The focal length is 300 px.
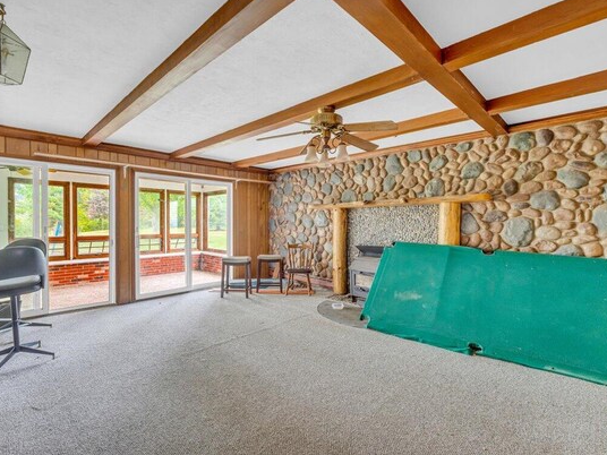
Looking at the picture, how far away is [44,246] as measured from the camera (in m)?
3.53

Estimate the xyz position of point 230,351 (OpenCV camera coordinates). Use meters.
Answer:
(-0.71, 1.19, 2.92)

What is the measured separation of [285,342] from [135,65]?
9.02 feet

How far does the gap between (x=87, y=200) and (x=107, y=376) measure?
4595mm

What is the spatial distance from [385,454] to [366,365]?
1025mm

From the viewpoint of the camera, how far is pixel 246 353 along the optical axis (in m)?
2.89

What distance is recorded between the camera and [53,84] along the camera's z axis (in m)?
2.39

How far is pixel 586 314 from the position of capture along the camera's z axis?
2.85 meters

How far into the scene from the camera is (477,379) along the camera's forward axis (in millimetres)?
2503

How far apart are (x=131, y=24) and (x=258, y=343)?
9.14 ft

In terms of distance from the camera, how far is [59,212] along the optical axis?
209 inches

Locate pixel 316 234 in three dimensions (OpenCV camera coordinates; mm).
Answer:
(238, 138, 5740)

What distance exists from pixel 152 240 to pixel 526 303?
6393mm

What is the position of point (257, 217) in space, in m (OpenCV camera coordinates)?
(-0.97, -0.20, 6.35)

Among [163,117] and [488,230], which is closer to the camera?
[163,117]

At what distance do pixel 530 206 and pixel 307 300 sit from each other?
313 cm

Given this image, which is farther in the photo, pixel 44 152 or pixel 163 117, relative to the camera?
pixel 44 152

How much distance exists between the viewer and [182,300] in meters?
4.75

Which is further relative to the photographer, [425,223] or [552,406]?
[425,223]

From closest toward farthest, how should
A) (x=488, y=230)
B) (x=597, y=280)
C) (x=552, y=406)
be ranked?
(x=552, y=406)
(x=597, y=280)
(x=488, y=230)

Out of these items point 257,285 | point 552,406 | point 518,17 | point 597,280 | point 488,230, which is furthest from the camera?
point 257,285

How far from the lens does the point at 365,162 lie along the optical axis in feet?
16.4

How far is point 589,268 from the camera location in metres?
3.03
